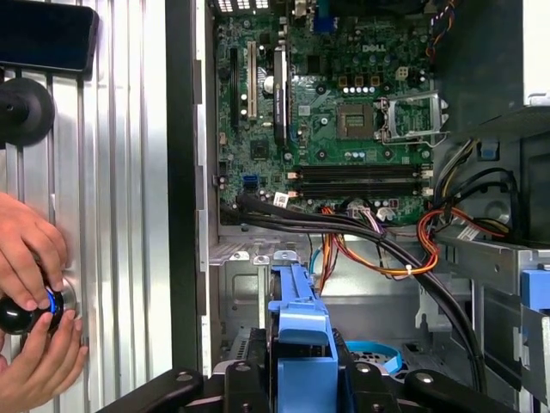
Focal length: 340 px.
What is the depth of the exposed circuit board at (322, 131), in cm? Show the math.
Real span ~ 19.7 cm
Endpoints: (322, 204), (324, 33)
Span in pixels = sqrt((324 - 322)**2 + (204 - 33)**2) = 171 px
Distance = focal length * real span / span in pixels = 340 * 19.7 / 171 = 39.2 cm
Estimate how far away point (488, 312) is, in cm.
28.1
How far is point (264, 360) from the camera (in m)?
0.121
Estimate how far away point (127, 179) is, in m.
0.418
